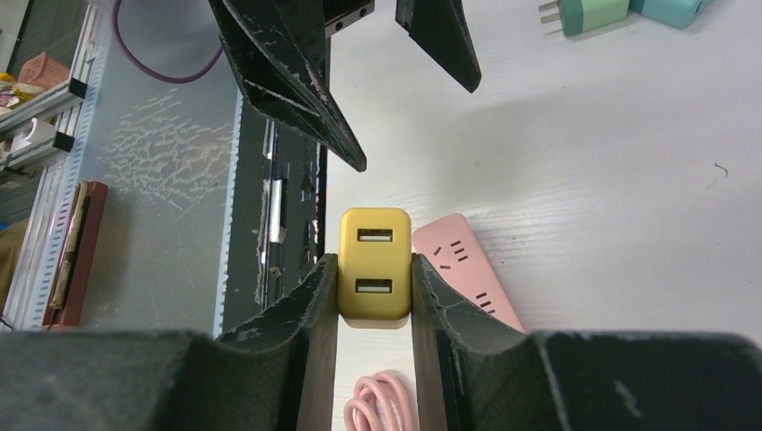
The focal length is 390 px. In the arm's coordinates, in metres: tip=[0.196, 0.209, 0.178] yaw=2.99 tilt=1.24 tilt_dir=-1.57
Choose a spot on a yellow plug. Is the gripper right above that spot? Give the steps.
Yellow plug: at (374, 235)
Where the gripper would land: (374, 260)
Gap right in the image: about 0.005 m
Gap up in the image: about 0.006 m
Image right, in the arm's axes = (cos(yaw), sin(yaw)) = (cos(2.99), sin(2.99)) = (-0.989, 0.151)
Image up, in the arm's axes = (-sin(yaw), cos(yaw)) = (-0.151, -0.989)
Move = gap right * image right + gap up * image up = 0.005 * (-0.989, 0.151) + 0.006 * (-0.151, -0.989) = (-0.006, -0.005) m
New position = tip + move = (0.196, 0.209) + (-0.006, -0.005) = (0.190, 0.204) m
Distance to move = sqrt((-0.006)^2 + (-0.005)^2) = 0.008 m
Lined up (within 0.02 m)? 0.008 < 0.02, so yes
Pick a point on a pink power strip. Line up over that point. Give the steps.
Pink power strip: at (446, 242)
Where the gripper would land: (374, 260)
Gap right in the image: about -0.009 m (as if seen from straight overhead; perspective puts the point's pixel right of the landing spot)
Gap up in the image: about 0.041 m
Image right, in the arm's axes = (cos(yaw), sin(yaw)) = (cos(2.99), sin(2.99)) = (-0.989, 0.151)
Image up, in the arm's axes = (-sin(yaw), cos(yaw)) = (-0.151, -0.989)
Move = gap right * image right + gap up * image up = -0.009 * (-0.989, 0.151) + 0.041 * (-0.151, -0.989) = (0.003, -0.042) m
New position = tip + move = (0.196, 0.209) + (0.003, -0.042) = (0.199, 0.167) m
Distance to move = sqrt(0.003^2 + (-0.042)^2) = 0.042 m
Lined up before moving (within 0.02 m)? 0.042 >= 0.02, so no
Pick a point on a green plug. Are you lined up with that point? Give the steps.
Green plug: at (583, 17)
Where the gripper would land: (374, 260)
Gap right in the image: about 0.110 m
Gap up in the image: about 0.209 m
Image right, in the arm's axes = (cos(yaw), sin(yaw)) = (cos(2.99), sin(2.99)) = (-0.989, 0.151)
Image up, in the arm's axes = (-sin(yaw), cos(yaw)) = (-0.151, -0.989)
Move = gap right * image right + gap up * image up = 0.110 * (-0.989, 0.151) + 0.209 * (-0.151, -0.989) = (-0.140, -0.190) m
New position = tip + move = (0.196, 0.209) + (-0.140, -0.190) = (0.056, 0.019) m
Distance to move = sqrt((-0.140)^2 + (-0.190)^2) = 0.236 m
Lined up (within 0.02 m)? 0.236 >= 0.02, so no
